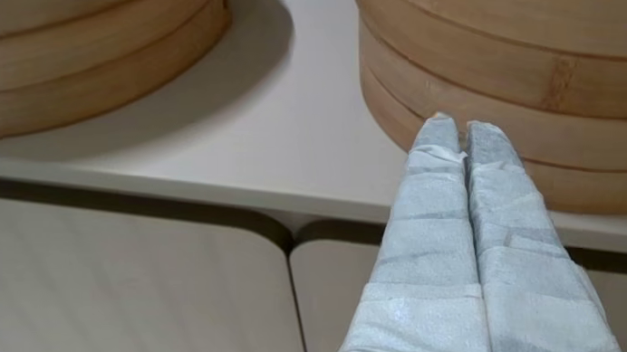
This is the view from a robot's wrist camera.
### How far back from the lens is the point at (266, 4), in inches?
That's 17.1 in.

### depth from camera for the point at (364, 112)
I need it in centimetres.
Roughly 33.4 cm from the viewpoint.

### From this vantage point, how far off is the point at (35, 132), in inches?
Close to 13.5 in.

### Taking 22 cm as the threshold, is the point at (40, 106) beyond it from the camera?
Yes.

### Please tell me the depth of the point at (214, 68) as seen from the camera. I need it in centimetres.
Its depth is about 38.0 cm.

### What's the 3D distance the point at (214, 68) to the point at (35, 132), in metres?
It comes to 0.104 m.

